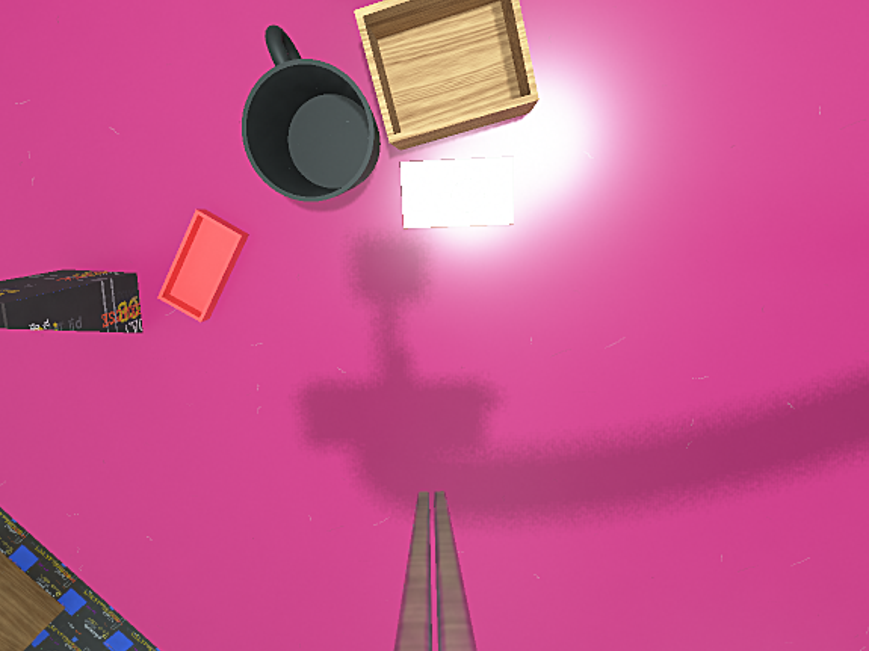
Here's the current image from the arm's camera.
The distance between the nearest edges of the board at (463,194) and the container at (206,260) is 11.8cm.
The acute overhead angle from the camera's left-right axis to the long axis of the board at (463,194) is 2°.
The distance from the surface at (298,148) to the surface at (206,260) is 11.2cm.
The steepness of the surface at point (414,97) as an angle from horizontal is 0°.
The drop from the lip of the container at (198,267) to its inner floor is 1.1cm.
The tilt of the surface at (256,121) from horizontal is 85°.
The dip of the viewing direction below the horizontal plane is 76°.
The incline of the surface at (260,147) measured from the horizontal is 84°.
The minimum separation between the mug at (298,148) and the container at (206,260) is 5.9cm.
